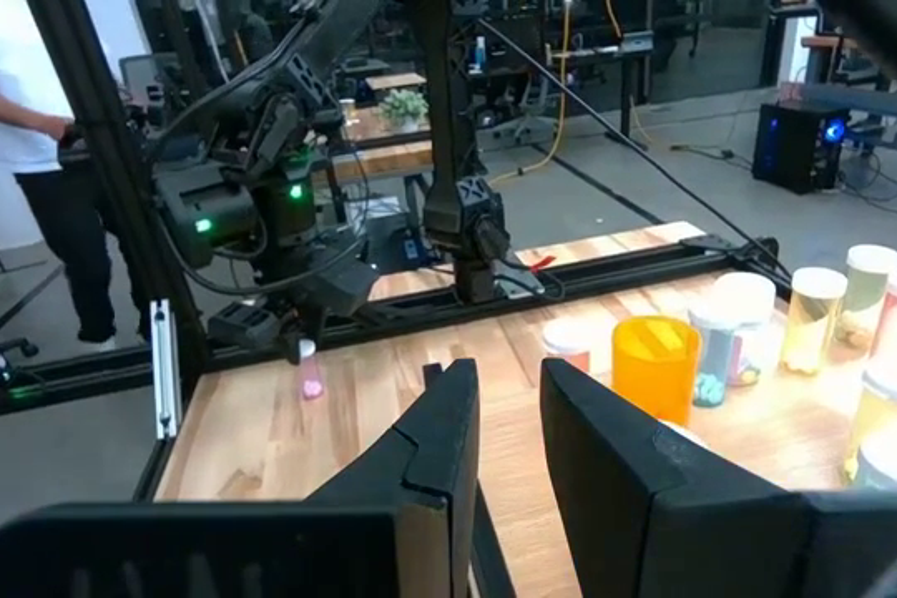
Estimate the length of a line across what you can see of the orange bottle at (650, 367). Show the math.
True size: about 3.8 cm
Edges: (614, 363), (695, 374)
Apparent size = sqrt((695 - 614)^2 + (374 - 363)^2) = 82 px
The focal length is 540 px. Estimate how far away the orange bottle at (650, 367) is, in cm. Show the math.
Distance = focal length * true size / apparent size = 540 * 3.8 / 82 = 25.0 cm
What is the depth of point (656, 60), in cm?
503.9
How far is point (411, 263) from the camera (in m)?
2.31
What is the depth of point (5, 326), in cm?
276.0
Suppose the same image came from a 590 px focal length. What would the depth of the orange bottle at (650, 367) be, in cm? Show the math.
Distance = focal length * true size / apparent size = 590 * 3.8 / 82 = 27.3 cm
